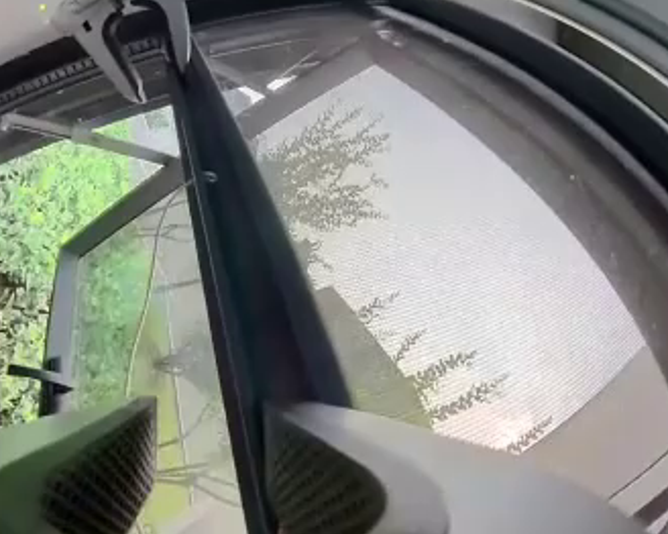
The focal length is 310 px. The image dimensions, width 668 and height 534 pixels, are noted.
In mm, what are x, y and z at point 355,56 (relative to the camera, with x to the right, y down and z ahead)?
(60, -356, 492)

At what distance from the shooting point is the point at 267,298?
11.4 centimetres

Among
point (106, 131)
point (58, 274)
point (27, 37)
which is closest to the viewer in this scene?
point (27, 37)

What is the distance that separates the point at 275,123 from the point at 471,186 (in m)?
0.334

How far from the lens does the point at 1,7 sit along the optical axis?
6.56 inches

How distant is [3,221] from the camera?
409 mm

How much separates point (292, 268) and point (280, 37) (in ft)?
1.518

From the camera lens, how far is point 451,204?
0.357 meters

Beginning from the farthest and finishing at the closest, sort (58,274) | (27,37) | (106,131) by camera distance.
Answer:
(58,274), (106,131), (27,37)

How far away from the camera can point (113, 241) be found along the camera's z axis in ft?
1.706

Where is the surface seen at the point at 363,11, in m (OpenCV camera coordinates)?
(0.080, -0.403, 0.435)

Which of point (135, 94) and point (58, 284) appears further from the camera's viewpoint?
point (58, 284)

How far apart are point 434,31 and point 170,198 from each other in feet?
1.684

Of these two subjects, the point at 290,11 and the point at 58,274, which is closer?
the point at 290,11

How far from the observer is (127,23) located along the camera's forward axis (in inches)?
11.48

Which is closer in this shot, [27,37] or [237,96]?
[27,37]

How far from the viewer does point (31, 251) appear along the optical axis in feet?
1.641

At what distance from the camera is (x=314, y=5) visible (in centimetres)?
39.6

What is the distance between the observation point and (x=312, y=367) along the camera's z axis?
10.7 cm

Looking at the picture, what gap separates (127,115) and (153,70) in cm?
10.1

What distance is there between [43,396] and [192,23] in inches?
25.29

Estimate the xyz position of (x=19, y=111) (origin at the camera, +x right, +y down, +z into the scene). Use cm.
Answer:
(-44.7, -24.4, 26.6)

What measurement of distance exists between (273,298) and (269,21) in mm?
458
